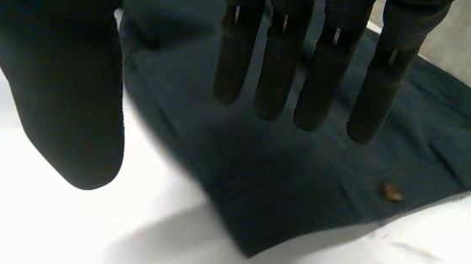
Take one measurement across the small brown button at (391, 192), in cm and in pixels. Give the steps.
Physical span ≈ 2.0 cm
Edges: (381, 188), (403, 197)
Span in the image = √((403 - 381)² + (197 - 188)²) = 24 px
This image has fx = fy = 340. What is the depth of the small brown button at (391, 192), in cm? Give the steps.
Distance from the camera = focal length × physical span / span in the image = 340 × 2.0 / 24 = 28.3 cm
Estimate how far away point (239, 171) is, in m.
0.243
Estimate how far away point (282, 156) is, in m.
0.263
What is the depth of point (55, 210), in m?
0.202
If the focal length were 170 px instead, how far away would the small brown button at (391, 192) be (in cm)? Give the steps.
Distance from the camera = focal length × physical span / span in the image = 170 × 2.0 / 24 = 14.2 cm
